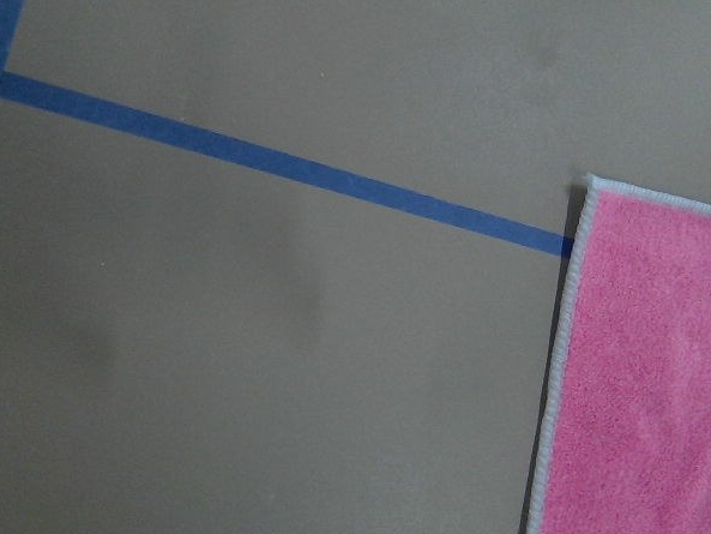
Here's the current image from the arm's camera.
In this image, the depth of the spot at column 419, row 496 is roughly 25.4 cm.
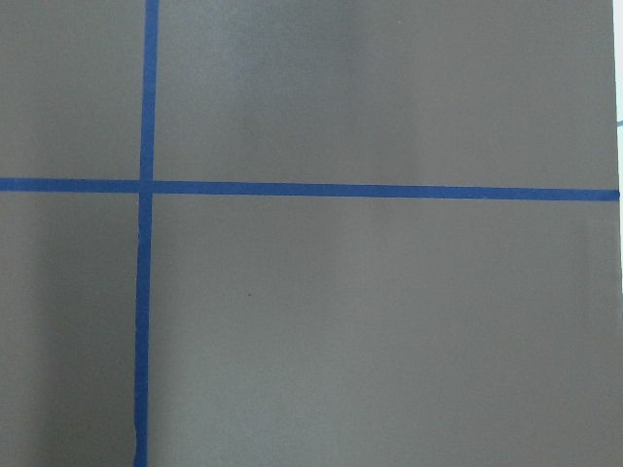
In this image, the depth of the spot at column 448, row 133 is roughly 38.9 cm.
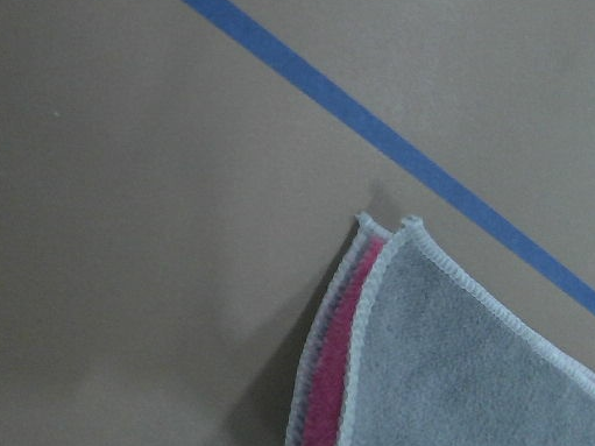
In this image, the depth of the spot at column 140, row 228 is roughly 17.6 cm.
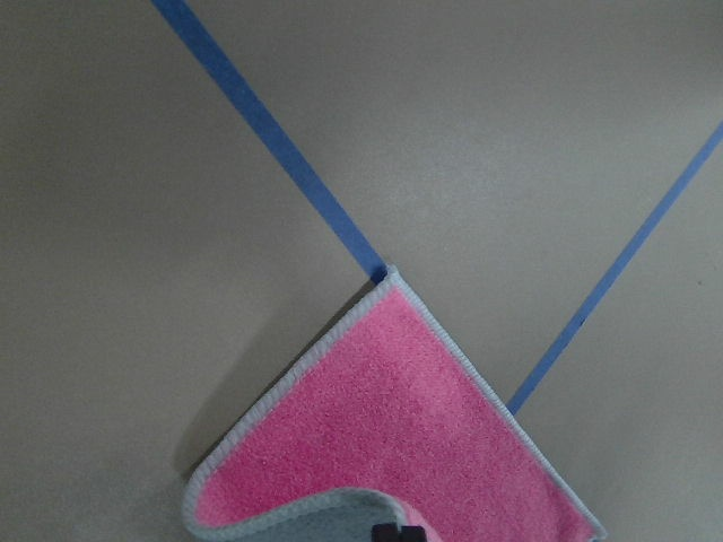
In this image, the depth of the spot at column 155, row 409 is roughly 21.2 cm.
